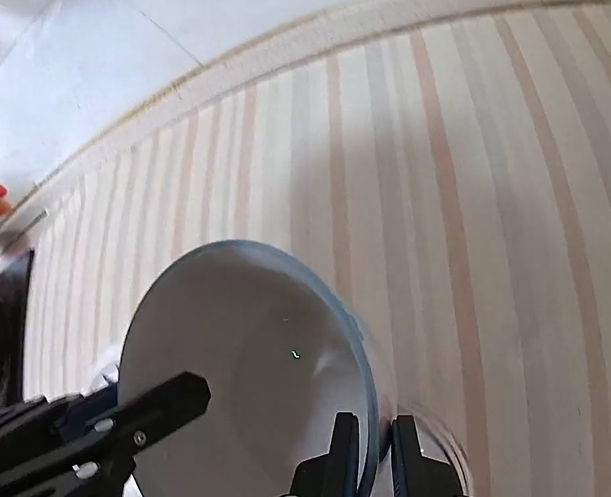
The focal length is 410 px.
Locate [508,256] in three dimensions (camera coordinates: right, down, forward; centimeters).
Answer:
(12.4, 0.2, 23.1)

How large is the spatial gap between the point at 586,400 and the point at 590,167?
0.152 m

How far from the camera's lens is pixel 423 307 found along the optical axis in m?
0.247

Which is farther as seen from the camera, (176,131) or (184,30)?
(176,131)

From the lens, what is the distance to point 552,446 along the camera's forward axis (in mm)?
181

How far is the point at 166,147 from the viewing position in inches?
17.22

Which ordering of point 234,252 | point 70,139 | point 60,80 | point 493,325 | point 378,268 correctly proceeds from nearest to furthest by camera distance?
1. point 234,252
2. point 493,325
3. point 378,268
4. point 60,80
5. point 70,139

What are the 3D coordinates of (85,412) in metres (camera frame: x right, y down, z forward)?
(-0.092, 0.061, 0.139)

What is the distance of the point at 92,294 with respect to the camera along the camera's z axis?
43.1 centimetres

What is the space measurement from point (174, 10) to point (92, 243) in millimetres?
288

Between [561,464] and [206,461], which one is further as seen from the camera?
[561,464]

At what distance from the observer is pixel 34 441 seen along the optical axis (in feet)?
0.423

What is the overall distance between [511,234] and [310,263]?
0.141m

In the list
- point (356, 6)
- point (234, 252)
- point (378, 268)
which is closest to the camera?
point (234, 252)

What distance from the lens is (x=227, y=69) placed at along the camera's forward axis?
1.252 ft

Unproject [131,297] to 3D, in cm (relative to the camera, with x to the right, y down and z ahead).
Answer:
(-18.0, 4.3, 39.0)

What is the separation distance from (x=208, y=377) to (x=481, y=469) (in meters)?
0.164

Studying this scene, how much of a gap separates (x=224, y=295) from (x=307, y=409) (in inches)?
2.27

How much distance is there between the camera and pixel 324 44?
0.356 metres

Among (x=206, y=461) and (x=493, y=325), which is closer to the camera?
(x=206, y=461)

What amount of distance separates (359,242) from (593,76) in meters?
0.227

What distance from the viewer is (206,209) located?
1.212ft

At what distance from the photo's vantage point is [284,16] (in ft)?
1.104
